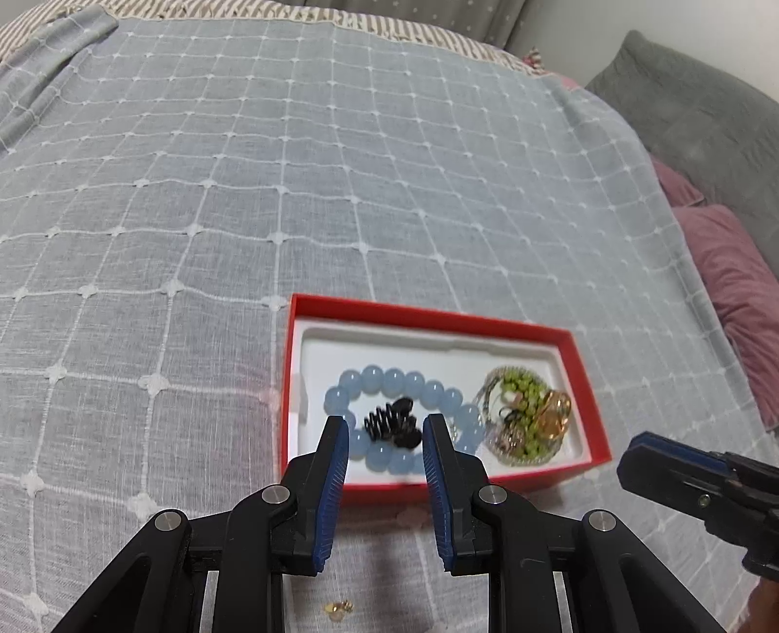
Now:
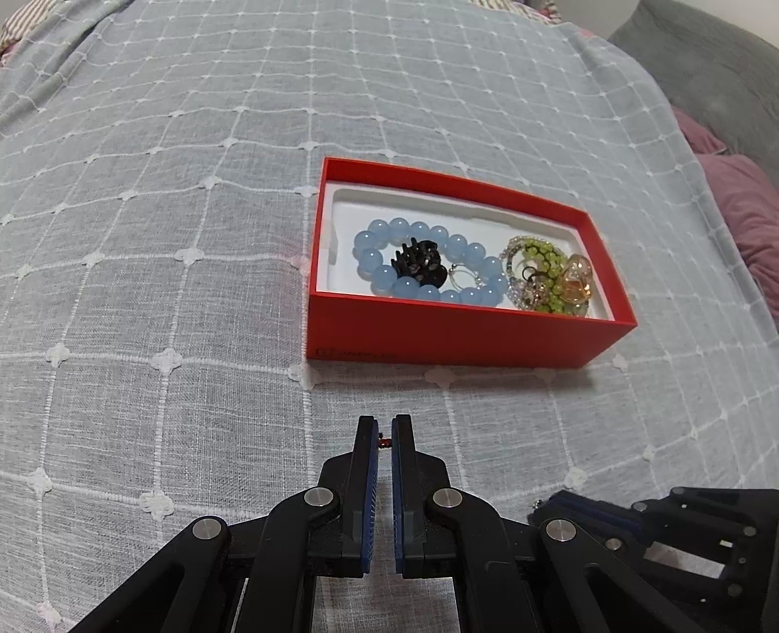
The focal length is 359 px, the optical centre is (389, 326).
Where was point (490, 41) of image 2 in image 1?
[471, 96]
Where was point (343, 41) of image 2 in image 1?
[321, 95]
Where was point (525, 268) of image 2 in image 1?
[502, 406]
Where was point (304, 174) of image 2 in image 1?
[272, 279]
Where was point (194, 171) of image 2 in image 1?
[155, 270]
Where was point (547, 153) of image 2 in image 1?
[527, 229]
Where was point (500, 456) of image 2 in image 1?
[469, 585]
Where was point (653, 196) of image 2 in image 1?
[631, 265]
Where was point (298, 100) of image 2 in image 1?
[269, 173]
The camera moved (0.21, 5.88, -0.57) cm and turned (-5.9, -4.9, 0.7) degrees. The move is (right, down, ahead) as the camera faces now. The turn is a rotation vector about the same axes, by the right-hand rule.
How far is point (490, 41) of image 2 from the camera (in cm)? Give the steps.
Match in image 1: (471, 96)
Lens distortion: too large to triangulate
Depth ≈ 52.6 cm
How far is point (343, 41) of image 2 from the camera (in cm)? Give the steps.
Match in image 1: (321, 95)
Lens distortion: too large to triangulate
Depth ≈ 47.1 cm
